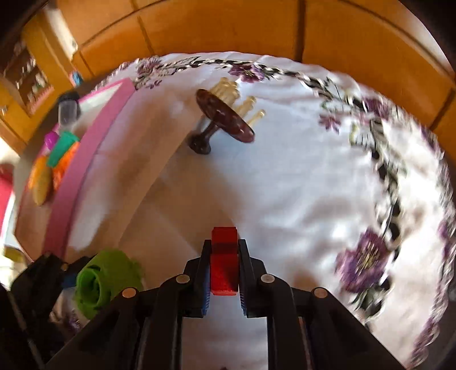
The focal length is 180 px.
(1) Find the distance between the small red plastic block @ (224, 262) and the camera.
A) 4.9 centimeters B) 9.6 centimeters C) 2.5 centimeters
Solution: B
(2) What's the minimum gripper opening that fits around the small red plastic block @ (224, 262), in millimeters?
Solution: 17 millimeters
